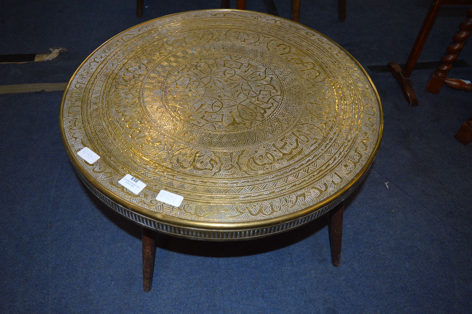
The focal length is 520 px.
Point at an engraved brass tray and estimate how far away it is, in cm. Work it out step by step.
Location: (222, 123)
Endpoints: (59, 118), (380, 127)
Size in the image = √((380 - 59)² + (127 - 118)²) = 321 px
Real size ≈ 67.0 cm
Depth = focal length · real size / size in the image = 520 · 67.0 / 321 = 108.5 cm
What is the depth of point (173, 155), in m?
1.022
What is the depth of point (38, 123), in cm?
155.2
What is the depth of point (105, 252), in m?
1.267
